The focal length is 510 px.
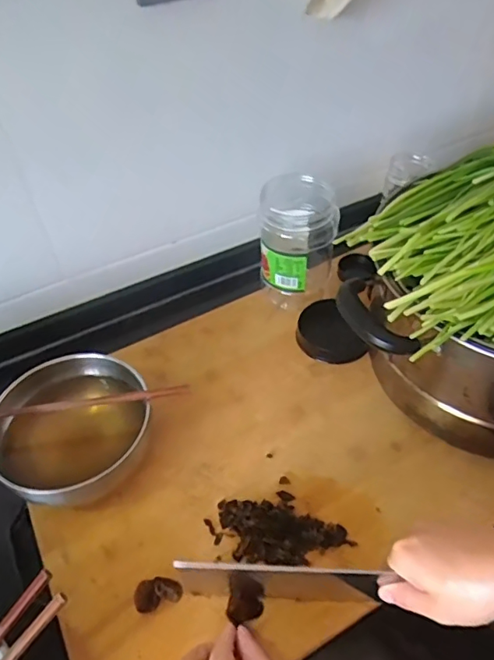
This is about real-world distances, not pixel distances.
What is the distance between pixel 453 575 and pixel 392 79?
0.857 meters

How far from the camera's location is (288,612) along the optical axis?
1.404 feet

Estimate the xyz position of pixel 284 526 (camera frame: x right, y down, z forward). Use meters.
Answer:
(0.034, 0.178, 0.466)

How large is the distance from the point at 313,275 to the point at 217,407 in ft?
0.751

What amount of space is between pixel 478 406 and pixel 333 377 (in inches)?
7.04

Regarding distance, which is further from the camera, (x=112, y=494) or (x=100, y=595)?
(x=112, y=494)

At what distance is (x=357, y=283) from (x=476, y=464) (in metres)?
0.220

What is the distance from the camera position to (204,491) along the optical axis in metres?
0.508

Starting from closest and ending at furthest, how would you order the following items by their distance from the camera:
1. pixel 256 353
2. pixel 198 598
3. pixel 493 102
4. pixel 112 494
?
pixel 198 598, pixel 112 494, pixel 256 353, pixel 493 102

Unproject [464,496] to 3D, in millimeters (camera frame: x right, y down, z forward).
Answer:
(209, 160, 493)

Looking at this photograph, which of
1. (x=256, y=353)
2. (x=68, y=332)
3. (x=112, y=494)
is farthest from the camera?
(x=68, y=332)

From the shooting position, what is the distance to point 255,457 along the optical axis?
52.8 cm

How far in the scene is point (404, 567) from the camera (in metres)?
0.361

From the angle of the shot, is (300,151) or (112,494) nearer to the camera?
(112,494)

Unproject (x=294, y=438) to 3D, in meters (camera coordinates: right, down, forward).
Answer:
(0.050, 0.114, 0.540)

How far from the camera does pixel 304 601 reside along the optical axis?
0.433 metres

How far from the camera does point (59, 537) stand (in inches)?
18.96

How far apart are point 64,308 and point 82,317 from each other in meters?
0.033

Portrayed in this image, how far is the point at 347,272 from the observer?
0.689 m

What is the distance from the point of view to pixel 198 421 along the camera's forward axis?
0.554 metres

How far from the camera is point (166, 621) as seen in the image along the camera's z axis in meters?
0.427

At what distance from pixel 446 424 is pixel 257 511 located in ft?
0.632

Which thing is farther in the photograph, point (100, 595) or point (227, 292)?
point (227, 292)
